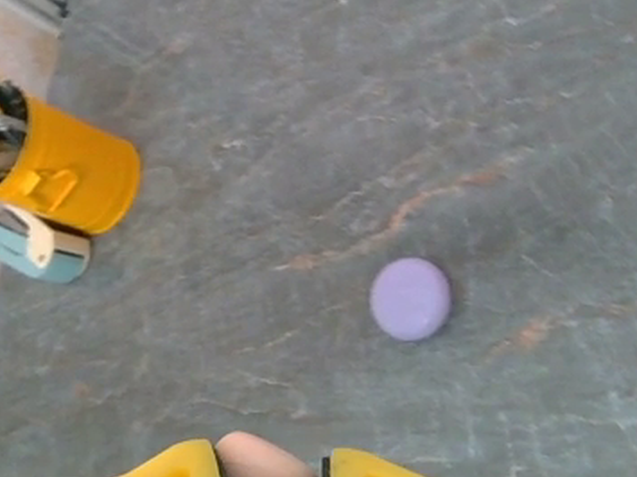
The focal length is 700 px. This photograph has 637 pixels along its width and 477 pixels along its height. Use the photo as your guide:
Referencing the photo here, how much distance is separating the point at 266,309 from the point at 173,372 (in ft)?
0.313

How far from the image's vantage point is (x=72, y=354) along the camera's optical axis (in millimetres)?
601

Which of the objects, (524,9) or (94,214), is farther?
(94,214)

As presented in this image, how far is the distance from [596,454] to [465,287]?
0.113 m

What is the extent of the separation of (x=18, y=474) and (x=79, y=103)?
35.9 cm

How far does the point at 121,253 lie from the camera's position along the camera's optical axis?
0.601m

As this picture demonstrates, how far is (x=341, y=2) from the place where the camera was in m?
0.536

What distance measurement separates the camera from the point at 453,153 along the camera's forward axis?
0.448 metres

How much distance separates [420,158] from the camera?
0.460 metres

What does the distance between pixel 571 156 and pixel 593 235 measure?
0.161 feet

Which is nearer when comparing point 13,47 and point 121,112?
point 121,112

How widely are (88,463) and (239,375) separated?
0.541 ft

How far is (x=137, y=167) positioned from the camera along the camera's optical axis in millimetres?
616

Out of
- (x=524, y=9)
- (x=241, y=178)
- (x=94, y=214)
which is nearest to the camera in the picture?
(x=524, y=9)

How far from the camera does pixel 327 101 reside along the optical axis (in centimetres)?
51.8

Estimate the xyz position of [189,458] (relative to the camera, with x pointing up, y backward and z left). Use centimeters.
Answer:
(-2.7, -8.7, 1.6)

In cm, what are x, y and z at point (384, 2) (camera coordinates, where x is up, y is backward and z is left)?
(17.3, -51.2, -4.8)

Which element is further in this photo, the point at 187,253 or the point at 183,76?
the point at 183,76

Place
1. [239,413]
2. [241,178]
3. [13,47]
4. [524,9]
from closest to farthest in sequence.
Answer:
[524,9] → [239,413] → [241,178] → [13,47]

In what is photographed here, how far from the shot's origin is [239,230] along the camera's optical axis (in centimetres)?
53.1

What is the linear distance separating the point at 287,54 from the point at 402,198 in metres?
0.170

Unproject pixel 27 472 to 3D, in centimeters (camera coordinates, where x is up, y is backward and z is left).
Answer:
(-20.1, -59.3, 25.0)

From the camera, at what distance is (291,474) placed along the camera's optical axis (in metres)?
0.093
